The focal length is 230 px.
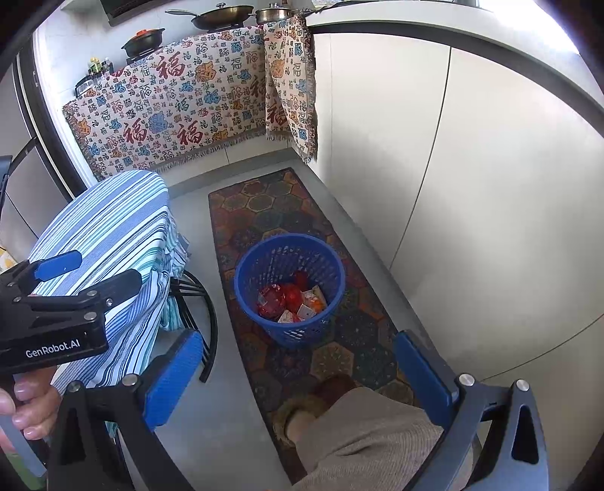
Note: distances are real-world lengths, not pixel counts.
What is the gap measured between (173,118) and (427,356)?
1.134 meters

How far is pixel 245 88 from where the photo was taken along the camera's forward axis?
0.801m

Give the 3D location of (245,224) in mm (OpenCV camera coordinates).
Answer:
(-223, -159, 971)

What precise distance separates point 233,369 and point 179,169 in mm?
948

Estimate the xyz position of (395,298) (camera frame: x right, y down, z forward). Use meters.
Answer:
(0.319, 0.122, 0.716)

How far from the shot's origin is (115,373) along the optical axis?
0.248 metres

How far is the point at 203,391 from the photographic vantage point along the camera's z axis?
0.587 m

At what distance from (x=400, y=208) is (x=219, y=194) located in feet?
2.968

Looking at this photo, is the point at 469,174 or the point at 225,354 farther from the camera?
the point at 225,354

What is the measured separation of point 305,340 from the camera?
612 mm

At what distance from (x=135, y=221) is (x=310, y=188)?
0.855m

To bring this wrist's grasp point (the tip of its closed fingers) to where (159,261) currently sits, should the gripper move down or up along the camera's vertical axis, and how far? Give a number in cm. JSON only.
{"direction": "up", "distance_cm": 3.7}

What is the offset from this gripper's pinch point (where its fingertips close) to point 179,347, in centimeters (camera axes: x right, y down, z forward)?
(-5.1, 0.0, -4.4)

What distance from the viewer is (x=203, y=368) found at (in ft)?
2.050

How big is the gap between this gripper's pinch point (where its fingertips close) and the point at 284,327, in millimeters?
345

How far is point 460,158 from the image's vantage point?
316 mm

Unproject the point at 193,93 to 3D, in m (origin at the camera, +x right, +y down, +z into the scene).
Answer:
(-0.441, -0.711, 0.726)

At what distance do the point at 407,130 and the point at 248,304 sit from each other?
54.6 centimetres

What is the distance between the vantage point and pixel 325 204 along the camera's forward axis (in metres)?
1.004

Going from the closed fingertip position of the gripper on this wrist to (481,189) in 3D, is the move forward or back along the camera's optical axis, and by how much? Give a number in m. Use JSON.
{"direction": "forward", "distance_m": 0.170}

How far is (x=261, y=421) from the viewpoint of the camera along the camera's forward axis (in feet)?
1.740

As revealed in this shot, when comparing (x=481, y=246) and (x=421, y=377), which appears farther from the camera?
(x=481, y=246)

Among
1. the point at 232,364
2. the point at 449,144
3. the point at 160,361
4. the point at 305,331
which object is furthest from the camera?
the point at 232,364

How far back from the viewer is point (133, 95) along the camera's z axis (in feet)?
1.967

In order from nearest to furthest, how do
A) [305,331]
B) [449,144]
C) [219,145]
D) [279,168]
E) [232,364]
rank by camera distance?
[449,144] → [305,331] → [232,364] → [219,145] → [279,168]

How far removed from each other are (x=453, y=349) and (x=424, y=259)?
25.2 centimetres

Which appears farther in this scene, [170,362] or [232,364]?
[232,364]
